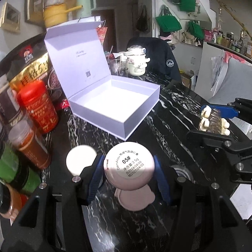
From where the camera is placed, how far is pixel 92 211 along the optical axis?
0.538 feet

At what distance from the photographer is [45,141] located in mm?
279

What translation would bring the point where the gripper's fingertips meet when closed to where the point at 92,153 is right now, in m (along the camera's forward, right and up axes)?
(0.032, -0.052, -0.006)

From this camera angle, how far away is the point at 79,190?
2.66 inches

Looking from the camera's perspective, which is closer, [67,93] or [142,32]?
[67,93]

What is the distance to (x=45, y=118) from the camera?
10.55 inches

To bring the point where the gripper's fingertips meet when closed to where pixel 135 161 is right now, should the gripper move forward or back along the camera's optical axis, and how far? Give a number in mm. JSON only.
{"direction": "back", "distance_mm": 20}

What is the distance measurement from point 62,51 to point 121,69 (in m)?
0.28

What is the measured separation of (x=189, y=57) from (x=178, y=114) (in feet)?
6.87

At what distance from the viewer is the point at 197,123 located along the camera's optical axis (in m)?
0.30

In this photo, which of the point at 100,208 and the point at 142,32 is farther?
the point at 142,32

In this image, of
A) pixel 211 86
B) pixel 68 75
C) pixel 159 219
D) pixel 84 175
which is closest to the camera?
pixel 84 175

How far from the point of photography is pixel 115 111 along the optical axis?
36.4 centimetres

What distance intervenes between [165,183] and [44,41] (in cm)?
40.8

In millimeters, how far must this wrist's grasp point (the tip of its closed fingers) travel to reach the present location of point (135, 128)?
174

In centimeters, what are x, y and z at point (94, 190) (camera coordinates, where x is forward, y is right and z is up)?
(7.9, -2.4, -4.9)

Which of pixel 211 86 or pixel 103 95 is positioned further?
pixel 211 86

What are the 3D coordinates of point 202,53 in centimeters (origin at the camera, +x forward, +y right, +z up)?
(123.6, 111.3, 106.0)

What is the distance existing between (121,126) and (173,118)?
0.16 metres

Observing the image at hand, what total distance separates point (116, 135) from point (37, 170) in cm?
21.6

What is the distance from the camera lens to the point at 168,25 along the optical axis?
1347mm

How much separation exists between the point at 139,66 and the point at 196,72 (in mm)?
1738

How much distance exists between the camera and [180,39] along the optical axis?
1.64 metres

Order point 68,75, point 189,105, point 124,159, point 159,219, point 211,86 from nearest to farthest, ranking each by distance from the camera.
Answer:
point 124,159 → point 159,219 → point 68,75 → point 189,105 → point 211,86

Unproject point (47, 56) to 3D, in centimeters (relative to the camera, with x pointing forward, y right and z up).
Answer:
(25.4, -23.9, 20.7)

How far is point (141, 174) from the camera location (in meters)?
0.10

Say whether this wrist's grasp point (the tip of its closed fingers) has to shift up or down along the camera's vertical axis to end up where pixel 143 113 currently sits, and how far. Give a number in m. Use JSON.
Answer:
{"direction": "up", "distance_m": 0.067}
